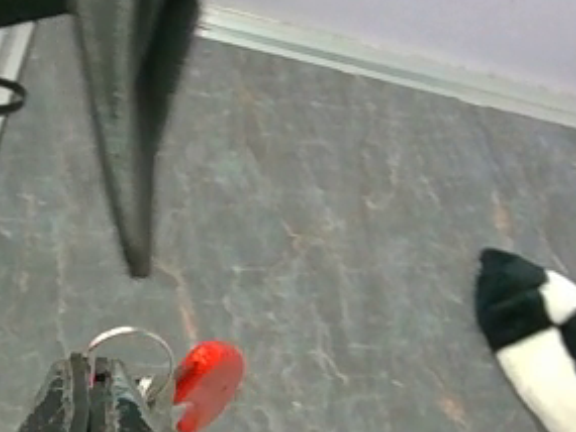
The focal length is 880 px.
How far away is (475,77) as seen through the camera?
77.0 centimetres

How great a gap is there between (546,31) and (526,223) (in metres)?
0.190

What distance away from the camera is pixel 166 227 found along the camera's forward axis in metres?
0.600

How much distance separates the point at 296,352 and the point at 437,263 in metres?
0.134

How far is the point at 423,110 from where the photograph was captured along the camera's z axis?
0.728 metres

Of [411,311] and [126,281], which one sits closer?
[126,281]

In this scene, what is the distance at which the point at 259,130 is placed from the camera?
26.39 inches

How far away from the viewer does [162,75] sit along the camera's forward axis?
200 mm

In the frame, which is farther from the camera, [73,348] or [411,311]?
[411,311]

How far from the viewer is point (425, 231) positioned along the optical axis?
66.5 centimetres

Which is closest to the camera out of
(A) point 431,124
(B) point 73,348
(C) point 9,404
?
(C) point 9,404

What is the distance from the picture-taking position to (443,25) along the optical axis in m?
0.795

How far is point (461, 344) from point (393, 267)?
2.71 inches

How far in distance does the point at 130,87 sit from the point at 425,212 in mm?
526

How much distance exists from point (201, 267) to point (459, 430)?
7.74 inches

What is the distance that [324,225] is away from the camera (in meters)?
0.641

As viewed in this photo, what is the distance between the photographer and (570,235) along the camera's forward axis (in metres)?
0.704

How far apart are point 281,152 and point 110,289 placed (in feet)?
0.583

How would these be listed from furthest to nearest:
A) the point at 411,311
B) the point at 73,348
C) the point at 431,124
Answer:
the point at 431,124 > the point at 411,311 > the point at 73,348

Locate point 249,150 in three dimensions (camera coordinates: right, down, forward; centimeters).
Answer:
(-3.1, -4.8, 65.7)

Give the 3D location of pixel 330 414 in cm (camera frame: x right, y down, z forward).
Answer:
(2.5, 12.7, 56.5)

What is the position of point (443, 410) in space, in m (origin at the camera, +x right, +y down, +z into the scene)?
(0.098, 0.127, 0.592)

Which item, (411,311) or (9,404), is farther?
(411,311)
